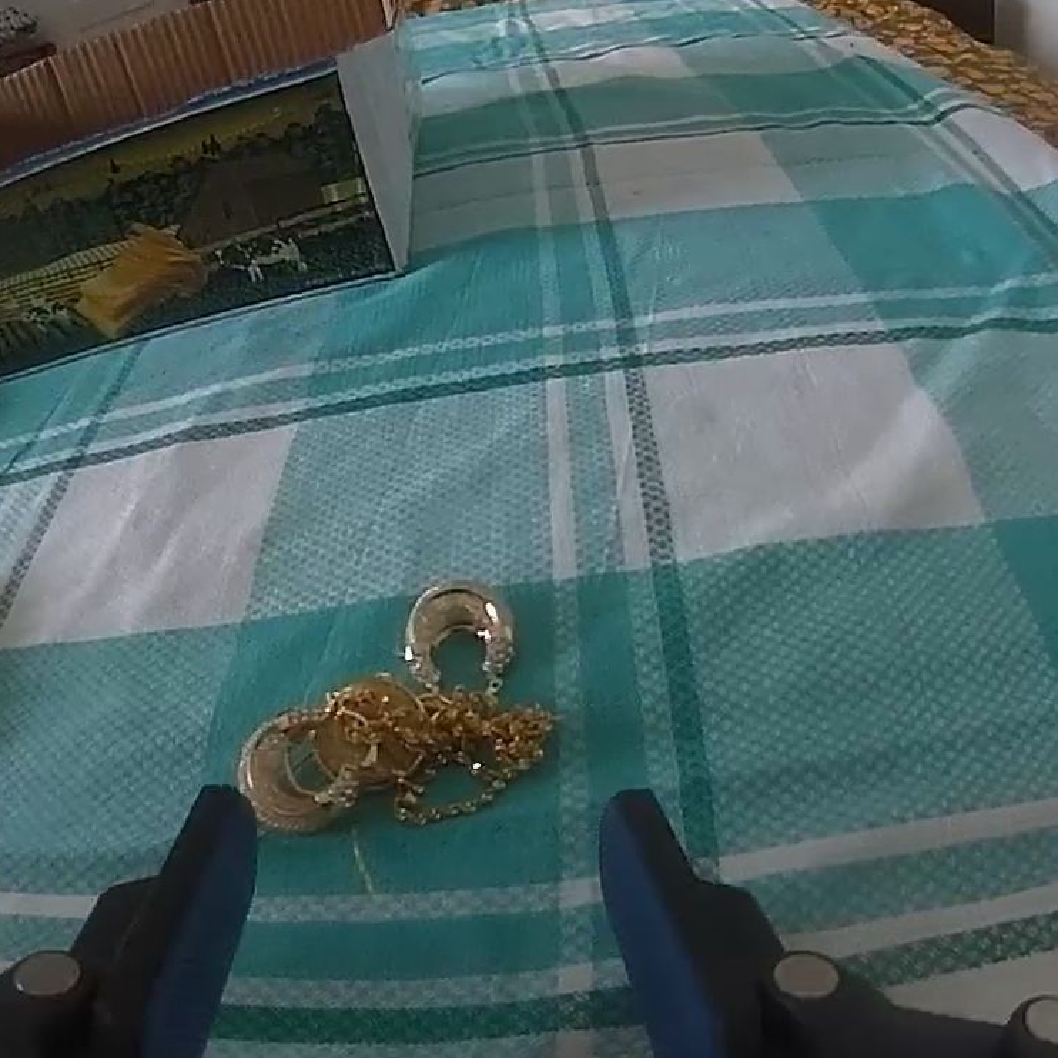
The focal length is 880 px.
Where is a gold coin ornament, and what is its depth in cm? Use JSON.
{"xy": [379, 735], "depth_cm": 16.4}
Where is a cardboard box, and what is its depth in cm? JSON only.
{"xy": [221, 156], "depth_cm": 26.7}
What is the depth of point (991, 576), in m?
0.16
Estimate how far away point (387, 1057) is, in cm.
12.7
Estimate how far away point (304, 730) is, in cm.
17.0
